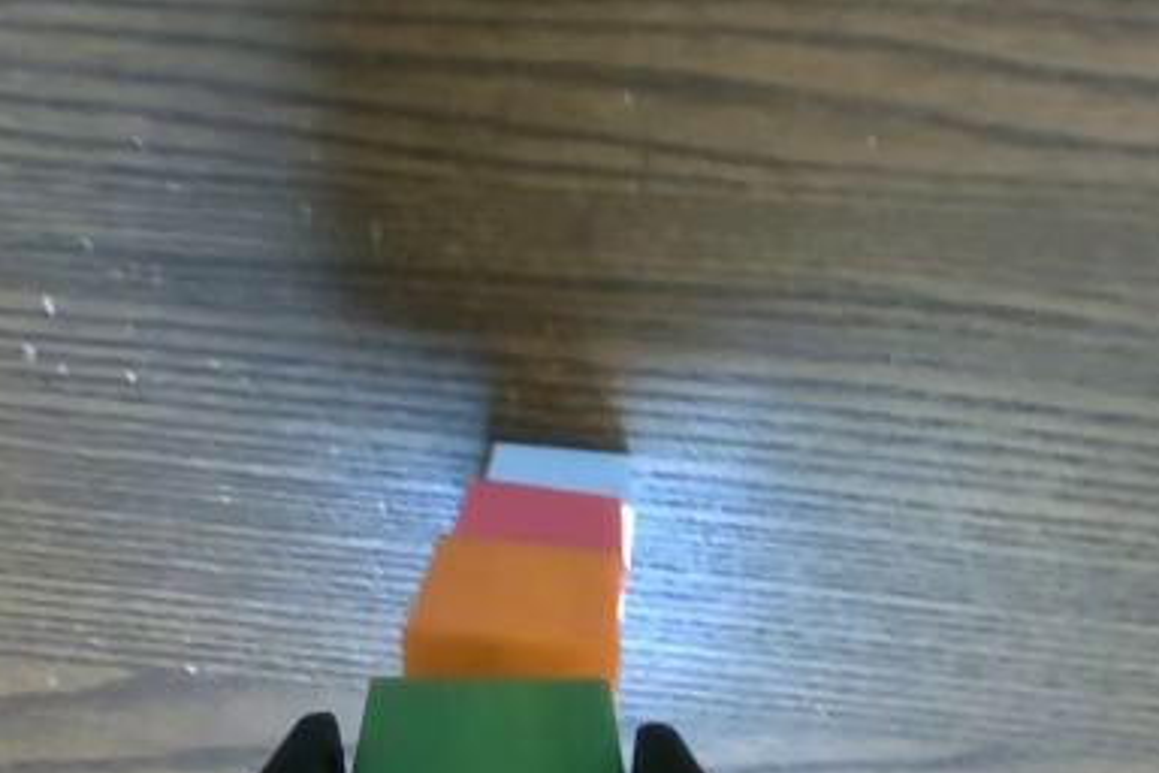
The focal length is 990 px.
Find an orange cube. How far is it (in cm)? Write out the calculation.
Position in the image: (514, 614)
Edges: (413, 604), (618, 615)
Size in pixels = sqrt((618 - 413)**2 + (615 - 604)**2) = 205 px
Real size ~ 2.6 cm
Depth = focal length * real size / size in pixels = 990 * 2.6 / 205 = 12.6 cm
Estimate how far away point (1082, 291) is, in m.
0.170
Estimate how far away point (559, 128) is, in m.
0.169
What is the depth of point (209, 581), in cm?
20.5
